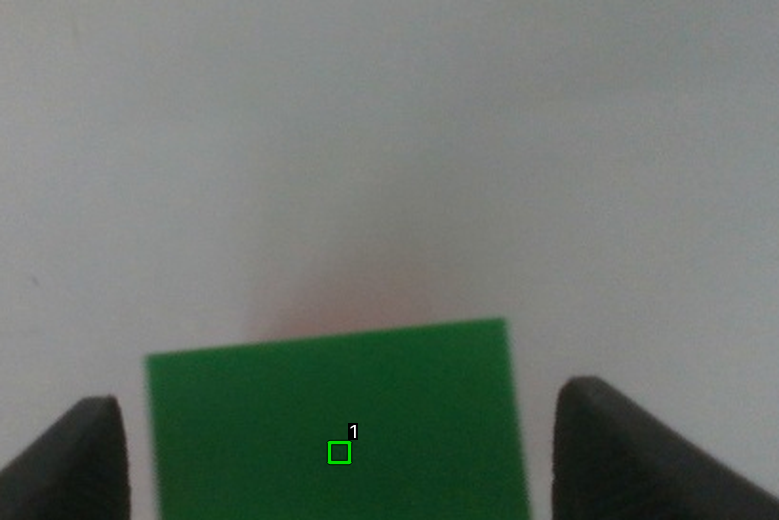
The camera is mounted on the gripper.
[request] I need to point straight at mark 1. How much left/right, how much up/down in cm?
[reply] Left by 0.2 cm, down by 0.4 cm
